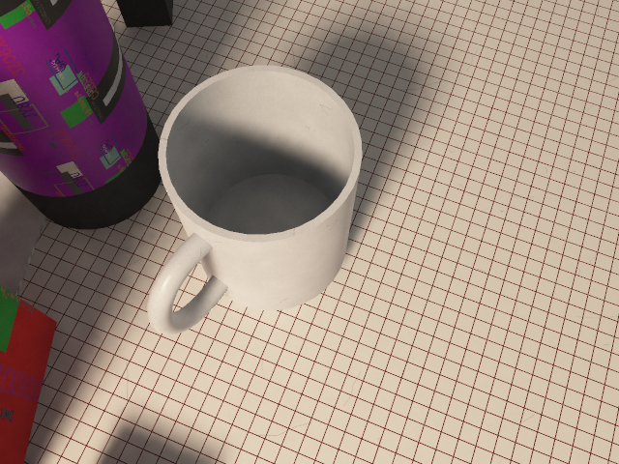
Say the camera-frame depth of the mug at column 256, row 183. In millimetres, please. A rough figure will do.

That's 330 millimetres.

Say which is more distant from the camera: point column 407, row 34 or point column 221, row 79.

Point column 407, row 34, it's more distant.

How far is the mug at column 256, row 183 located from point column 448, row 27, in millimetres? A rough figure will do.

~162 millimetres

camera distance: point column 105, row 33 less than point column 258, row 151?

yes

